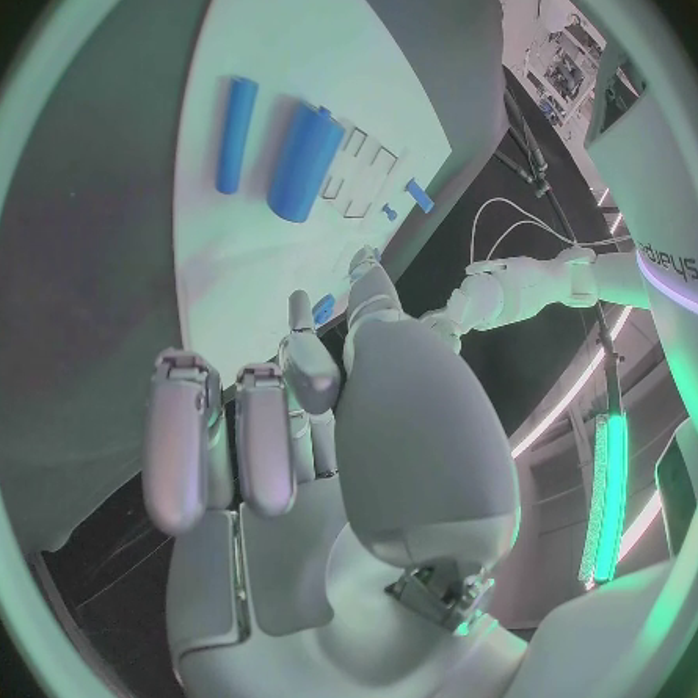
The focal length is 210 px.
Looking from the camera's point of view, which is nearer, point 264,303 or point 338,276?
point 264,303

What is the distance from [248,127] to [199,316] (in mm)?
136

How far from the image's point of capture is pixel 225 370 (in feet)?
0.882

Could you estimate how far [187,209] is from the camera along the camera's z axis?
3.60 inches

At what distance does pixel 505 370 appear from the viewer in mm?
908

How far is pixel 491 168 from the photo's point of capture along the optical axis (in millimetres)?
524

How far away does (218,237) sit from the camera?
0.125m

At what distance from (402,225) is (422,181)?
104 mm

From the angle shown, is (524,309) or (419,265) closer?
(524,309)

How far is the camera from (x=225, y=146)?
7.6 cm

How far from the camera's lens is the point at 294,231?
187 mm

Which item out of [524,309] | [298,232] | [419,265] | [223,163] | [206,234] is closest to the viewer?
[223,163]

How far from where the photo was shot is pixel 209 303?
162mm

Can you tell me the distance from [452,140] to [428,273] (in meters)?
0.529

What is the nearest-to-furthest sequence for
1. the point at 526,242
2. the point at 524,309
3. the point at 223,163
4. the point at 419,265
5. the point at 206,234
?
the point at 223,163, the point at 206,234, the point at 524,309, the point at 526,242, the point at 419,265

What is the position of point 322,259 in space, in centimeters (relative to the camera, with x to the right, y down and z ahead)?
(-3.5, -9.5, 26.9)

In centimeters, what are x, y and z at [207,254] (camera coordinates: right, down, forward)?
(-10.2, -5.5, 12.7)

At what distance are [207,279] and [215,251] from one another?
0.074 feet

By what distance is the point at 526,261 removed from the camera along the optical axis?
1.080 ft

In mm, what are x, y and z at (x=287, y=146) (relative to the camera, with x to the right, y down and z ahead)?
(-37, -99, 104)

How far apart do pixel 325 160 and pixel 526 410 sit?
4.352ft

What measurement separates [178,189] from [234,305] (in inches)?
4.82

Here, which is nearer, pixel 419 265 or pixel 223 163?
pixel 223 163
